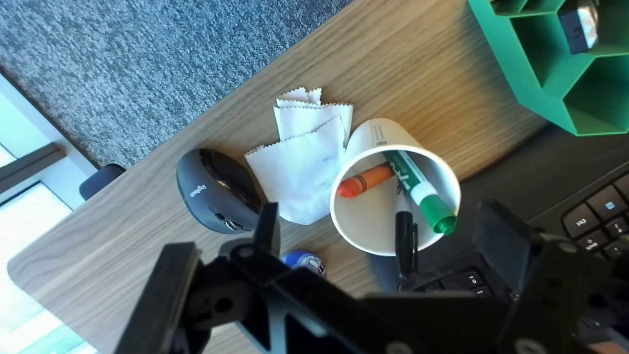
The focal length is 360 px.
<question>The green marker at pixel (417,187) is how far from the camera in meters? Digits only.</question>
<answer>0.265</answer>
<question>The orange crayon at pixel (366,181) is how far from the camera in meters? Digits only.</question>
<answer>0.270</answer>
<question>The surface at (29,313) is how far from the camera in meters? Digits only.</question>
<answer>1.120</answer>
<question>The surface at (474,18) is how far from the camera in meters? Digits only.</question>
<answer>0.294</answer>
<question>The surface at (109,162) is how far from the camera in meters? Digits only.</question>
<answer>1.229</answer>
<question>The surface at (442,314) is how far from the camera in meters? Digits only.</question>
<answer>0.090</answer>
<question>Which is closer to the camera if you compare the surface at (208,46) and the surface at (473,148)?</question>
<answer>surface at (473,148)</answer>
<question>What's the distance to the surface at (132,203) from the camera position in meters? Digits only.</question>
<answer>0.401</answer>
